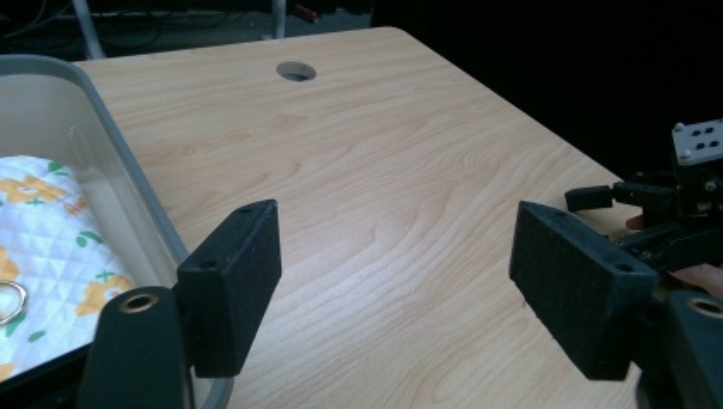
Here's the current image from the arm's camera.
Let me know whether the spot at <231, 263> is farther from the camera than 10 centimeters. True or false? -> False
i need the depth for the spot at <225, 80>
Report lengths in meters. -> 0.418 meters
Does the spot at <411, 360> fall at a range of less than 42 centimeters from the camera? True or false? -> True
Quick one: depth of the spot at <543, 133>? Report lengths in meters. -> 0.486 meters
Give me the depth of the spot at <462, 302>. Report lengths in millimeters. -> 282 millimeters
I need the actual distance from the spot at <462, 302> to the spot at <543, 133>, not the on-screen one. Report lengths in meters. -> 0.310 meters
